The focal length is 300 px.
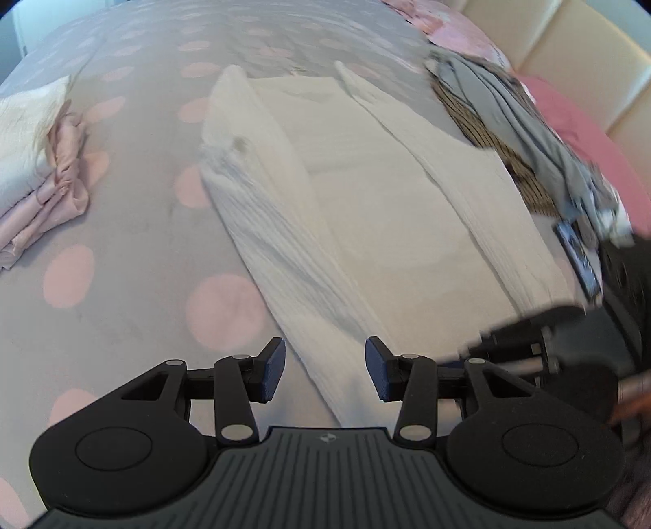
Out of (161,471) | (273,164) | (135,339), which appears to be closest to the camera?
(161,471)

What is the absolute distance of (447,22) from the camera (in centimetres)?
85.6

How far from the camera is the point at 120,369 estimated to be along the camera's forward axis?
211 millimetres

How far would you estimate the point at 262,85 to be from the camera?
1.409ft

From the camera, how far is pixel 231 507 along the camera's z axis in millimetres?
37

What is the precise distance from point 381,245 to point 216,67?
452 millimetres

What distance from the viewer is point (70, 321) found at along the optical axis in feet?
0.698

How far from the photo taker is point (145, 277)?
9.92 inches

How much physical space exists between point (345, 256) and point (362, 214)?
64 mm

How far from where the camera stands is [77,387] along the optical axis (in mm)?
191

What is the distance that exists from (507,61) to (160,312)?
55.97 inches

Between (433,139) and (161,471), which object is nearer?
(161,471)

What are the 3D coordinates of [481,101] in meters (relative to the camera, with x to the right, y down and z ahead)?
(0.324, -0.360, 0.512)

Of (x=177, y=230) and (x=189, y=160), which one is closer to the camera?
(x=177, y=230)

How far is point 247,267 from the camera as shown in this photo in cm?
28.1

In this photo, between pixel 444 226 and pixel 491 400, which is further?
pixel 444 226

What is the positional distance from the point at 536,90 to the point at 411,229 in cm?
81.9

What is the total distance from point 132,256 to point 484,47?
4.346 feet

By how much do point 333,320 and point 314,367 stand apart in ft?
0.149

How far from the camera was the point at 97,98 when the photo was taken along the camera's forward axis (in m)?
0.353

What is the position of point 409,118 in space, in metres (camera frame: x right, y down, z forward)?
(0.134, -0.253, 0.444)

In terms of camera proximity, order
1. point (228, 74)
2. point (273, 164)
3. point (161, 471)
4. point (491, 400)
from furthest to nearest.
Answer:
point (228, 74)
point (273, 164)
point (491, 400)
point (161, 471)

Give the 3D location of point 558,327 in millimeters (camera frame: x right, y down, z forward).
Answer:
(165, 39, 170)
